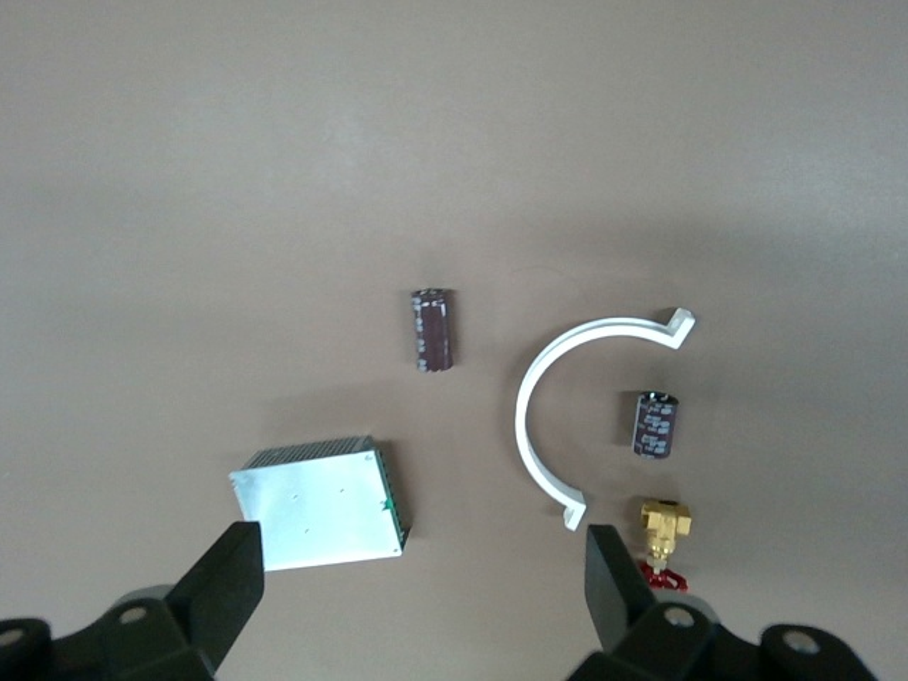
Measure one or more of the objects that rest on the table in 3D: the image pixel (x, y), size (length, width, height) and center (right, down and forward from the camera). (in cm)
- black cylindrical capacitor: [656, 417], [4.8, 2.8, 3.0], [15.6, 6.4, 43.3] cm
- black cylindrical capacitor: [430, 307], [6.3, 2.7, 2.6], [-1.5, -1.0, 43.6] cm

